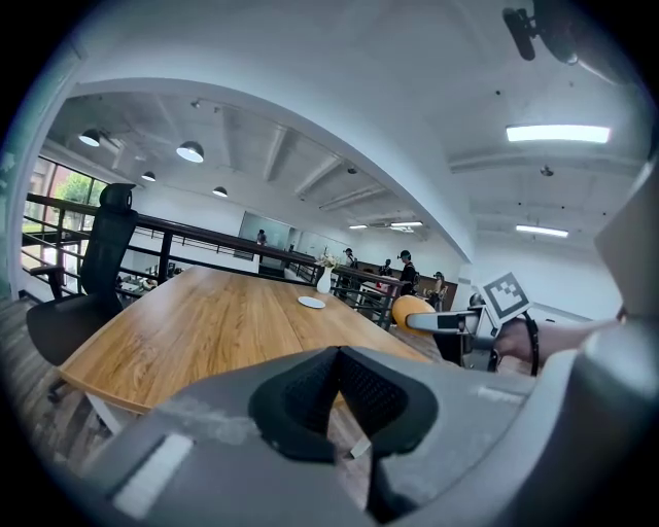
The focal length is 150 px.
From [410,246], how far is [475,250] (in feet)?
7.022

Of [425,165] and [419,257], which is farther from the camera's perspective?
[419,257]

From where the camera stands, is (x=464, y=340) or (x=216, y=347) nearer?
(x=464, y=340)

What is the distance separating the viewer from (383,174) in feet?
5.170

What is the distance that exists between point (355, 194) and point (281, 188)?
9.448 ft

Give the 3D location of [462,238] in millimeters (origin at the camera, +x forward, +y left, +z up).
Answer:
(2954, -3042, 649)

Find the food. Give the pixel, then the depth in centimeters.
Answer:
(412, 309), 25.5 centimeters

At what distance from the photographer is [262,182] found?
5.049m

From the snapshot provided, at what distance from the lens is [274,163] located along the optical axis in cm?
422.9

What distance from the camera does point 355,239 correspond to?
21.066 feet

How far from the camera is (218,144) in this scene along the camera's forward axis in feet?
10.796

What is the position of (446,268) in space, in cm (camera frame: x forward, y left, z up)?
(432.6, -367.0, -6.6)

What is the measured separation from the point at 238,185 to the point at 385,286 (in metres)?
5.742

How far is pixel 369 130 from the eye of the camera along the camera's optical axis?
139.0 cm

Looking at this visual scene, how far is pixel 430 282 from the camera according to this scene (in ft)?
15.033

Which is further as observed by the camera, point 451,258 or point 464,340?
point 451,258

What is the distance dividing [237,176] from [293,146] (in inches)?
105.96

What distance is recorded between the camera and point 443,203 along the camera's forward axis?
91.99 inches
